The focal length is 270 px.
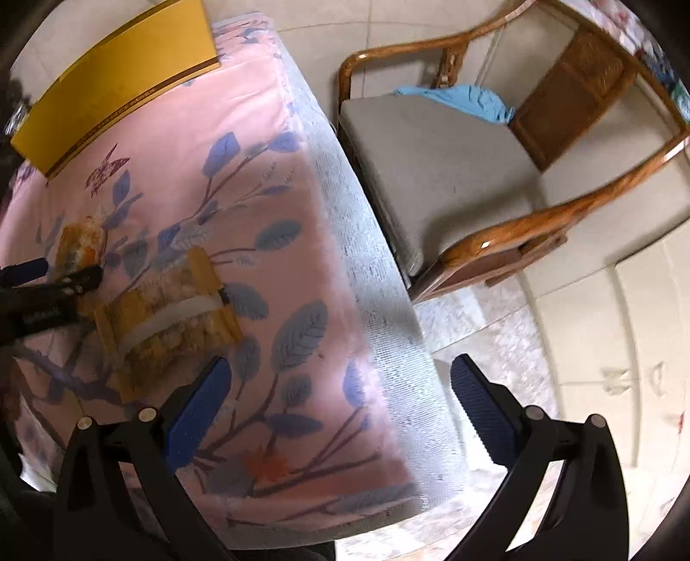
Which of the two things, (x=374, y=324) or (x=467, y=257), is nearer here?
(x=374, y=324)

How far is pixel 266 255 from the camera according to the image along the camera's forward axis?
0.514 feet

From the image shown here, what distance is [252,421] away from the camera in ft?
0.41

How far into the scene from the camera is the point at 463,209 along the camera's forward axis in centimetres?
45.9

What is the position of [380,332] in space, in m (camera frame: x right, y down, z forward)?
(0.021, 0.027, 0.143)

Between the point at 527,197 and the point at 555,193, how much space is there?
12.9 cm

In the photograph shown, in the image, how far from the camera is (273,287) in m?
0.15

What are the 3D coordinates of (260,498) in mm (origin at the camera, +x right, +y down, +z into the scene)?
(-47, 124, 110)

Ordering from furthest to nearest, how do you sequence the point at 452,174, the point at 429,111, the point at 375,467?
the point at 429,111, the point at 452,174, the point at 375,467

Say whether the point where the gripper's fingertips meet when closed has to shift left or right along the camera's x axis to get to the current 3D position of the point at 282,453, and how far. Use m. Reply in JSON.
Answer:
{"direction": "left", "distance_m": 0.034}

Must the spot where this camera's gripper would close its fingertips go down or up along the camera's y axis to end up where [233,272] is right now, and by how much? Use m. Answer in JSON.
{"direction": "up", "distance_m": 0.042}

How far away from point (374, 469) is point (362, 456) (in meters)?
0.01

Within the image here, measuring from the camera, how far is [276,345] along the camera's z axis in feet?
0.45

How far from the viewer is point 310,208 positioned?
0.551 feet

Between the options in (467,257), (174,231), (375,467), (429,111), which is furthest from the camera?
(429,111)

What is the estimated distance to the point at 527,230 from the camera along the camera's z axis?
304 mm

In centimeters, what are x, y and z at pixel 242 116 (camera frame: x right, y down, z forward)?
(-9.1, -15.1, 19.4)

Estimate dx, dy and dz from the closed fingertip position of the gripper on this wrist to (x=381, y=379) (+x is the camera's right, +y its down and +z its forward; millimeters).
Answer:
(20, 15, 5)

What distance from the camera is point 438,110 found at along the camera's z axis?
21.53 inches

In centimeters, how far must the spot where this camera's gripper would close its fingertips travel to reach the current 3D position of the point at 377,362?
2.0

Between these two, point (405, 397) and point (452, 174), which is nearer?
point (405, 397)

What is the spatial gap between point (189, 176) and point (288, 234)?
0.10 meters

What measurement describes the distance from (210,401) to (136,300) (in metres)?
0.10

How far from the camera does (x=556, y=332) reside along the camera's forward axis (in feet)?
2.29

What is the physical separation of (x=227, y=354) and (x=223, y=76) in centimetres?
30.5

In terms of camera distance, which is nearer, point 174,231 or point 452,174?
point 174,231

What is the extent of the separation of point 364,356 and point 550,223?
36.4 cm
